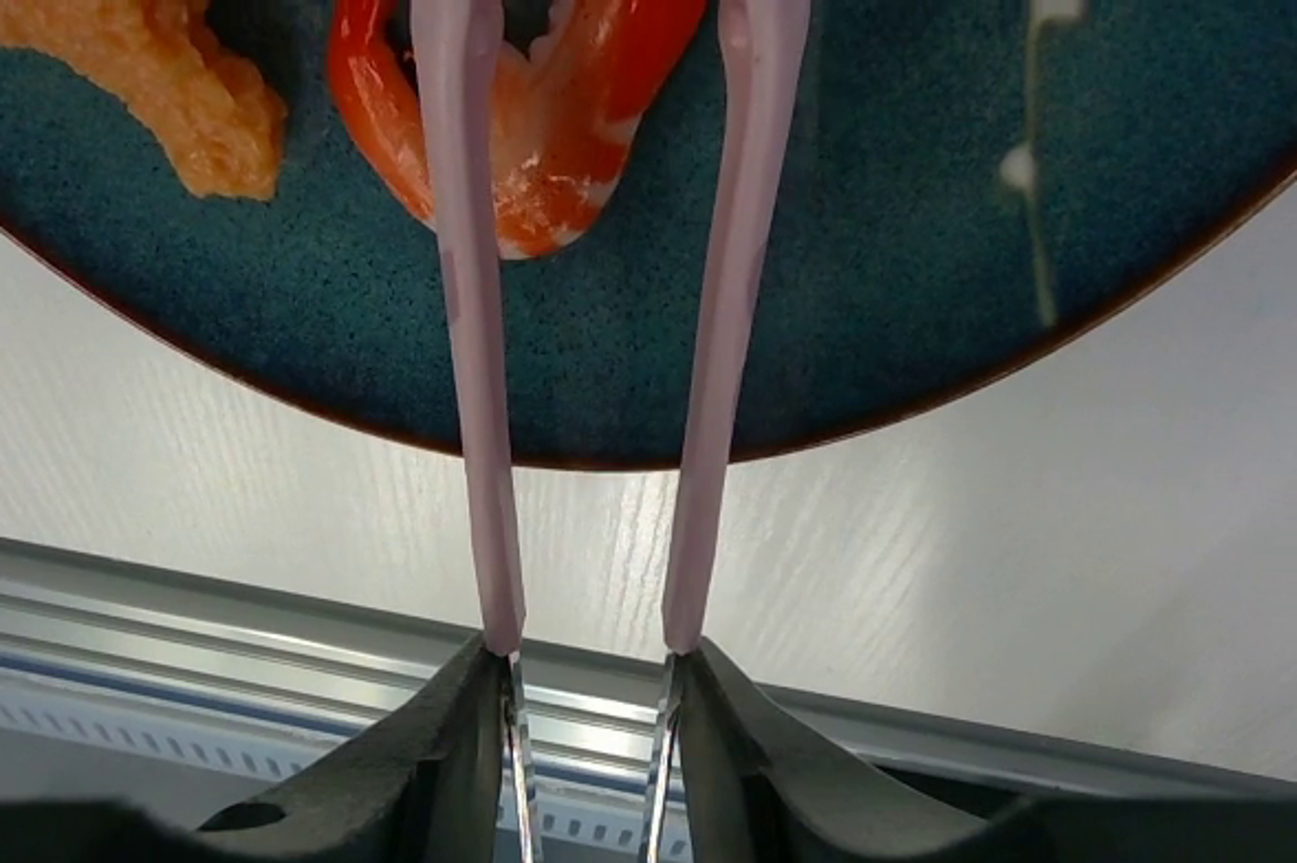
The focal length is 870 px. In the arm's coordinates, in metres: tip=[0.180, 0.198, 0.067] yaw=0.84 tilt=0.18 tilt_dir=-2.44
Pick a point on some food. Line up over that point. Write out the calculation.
Food: at (148, 53)
Spot straight below the gripper: (642, 417)
Error right in the image ≈ -0.059 m
Error up in the image ≈ 0.085 m
Image right, in the arm's axes = (cos(yaw), sin(yaw)) = (cos(0.84), sin(0.84)) = (0.667, 0.745)
Image up, in the arm's axes = (-sin(yaw), cos(yaw)) = (-0.745, 0.667)
Move = error right × image right + error up × image up = -0.059 × (0.667, 0.745) + 0.085 × (-0.745, 0.667) = (-0.103, 0.013) m
New position = tip + move = (0.180, 0.198) + (-0.103, 0.013) = (0.077, 0.211) m
Distance to move = √((-0.103)² + 0.013²) = 0.104 m
Already lined up (within 0.02 m)? 0.104 ≥ 0.02, so no
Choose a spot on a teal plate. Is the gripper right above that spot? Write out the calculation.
Teal plate: at (923, 276)
Spot straight below the gripper: (642, 417)
Error right in the image ≈ 0.045 m
Error up in the image ≈ 0.054 m
Image right, in the arm's axes = (cos(yaw), sin(yaw)) = (cos(0.84), sin(0.84)) = (0.667, 0.745)
Image up, in the arm's axes = (-sin(yaw), cos(yaw)) = (-0.745, 0.667)
Move = error right × image right + error up × image up = 0.045 × (0.667, 0.745) + 0.054 × (-0.745, 0.667) = (-0.010, 0.070) m
New position = tip + move = (0.180, 0.198) + (-0.010, 0.070) = (0.170, 0.268) m
Distance to move = √((-0.010)² + 0.070²) = 0.071 m
Lined up (within 0.02 m)? 0.071 ≥ 0.02, so no
